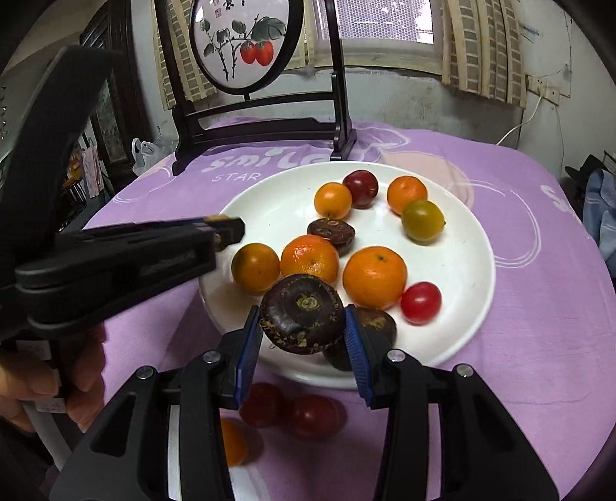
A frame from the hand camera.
The white plate located at x=474, y=324 lies at a distance from the dark brown fruit located at x=300, y=313 of about 108 millimetres.
The dark brown fruit located at x=300, y=313 sits 106 millimetres from the camera.
The distance between the camera and the orange fruit located at x=233, y=443 comes out to 94 millimetres.
The vector from the spot at pixel x=312, y=297 to the orange fruit located at x=233, y=443 has a length of 95 millimetres.
Looking through the camera, the white plate located at x=474, y=324 is about 114 millimetres away.
